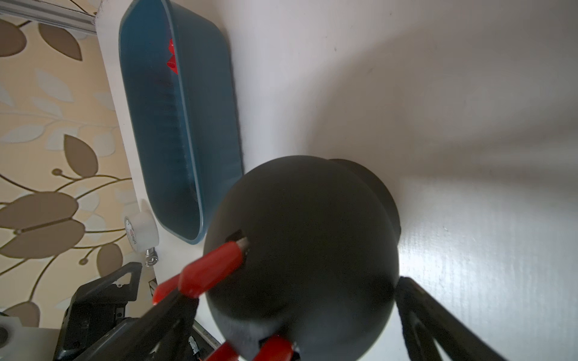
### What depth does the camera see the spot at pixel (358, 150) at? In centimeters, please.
Approx. 16.3 cm

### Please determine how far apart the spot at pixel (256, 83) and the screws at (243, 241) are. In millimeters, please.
Approx. 175 mm

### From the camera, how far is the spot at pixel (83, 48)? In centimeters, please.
Approx. 56.1 cm

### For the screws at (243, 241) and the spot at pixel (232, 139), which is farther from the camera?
The spot at pixel (232, 139)

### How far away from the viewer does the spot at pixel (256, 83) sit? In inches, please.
Approx. 8.5 in

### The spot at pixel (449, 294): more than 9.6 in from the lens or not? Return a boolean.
False

